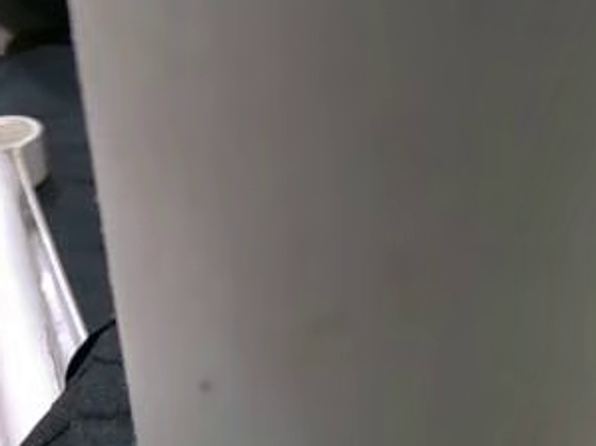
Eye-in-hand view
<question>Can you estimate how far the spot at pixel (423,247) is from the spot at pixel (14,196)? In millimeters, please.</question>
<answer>444mm</answer>
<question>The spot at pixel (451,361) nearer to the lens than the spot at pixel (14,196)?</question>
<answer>Yes</answer>
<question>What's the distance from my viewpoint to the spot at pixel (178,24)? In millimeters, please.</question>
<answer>47mm</answer>
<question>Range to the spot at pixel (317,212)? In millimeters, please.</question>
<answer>48mm</answer>
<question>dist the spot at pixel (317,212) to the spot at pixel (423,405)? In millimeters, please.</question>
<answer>15mm</answer>
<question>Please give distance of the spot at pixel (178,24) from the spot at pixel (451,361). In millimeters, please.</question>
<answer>26mm</answer>
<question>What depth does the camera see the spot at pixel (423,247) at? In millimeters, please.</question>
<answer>48mm</answer>
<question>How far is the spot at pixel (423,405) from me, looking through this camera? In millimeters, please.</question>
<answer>53mm</answer>
